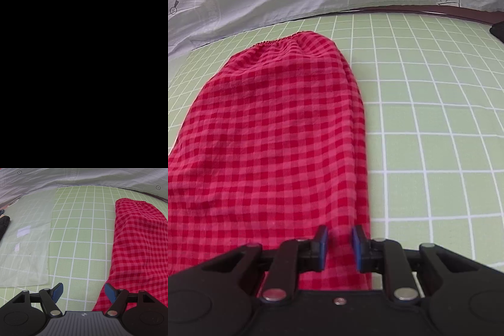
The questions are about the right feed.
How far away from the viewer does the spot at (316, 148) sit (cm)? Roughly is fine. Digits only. 21
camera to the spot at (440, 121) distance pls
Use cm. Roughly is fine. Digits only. 23
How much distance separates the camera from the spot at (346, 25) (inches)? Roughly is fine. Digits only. 16
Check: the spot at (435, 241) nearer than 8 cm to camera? no
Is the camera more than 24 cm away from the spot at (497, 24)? yes
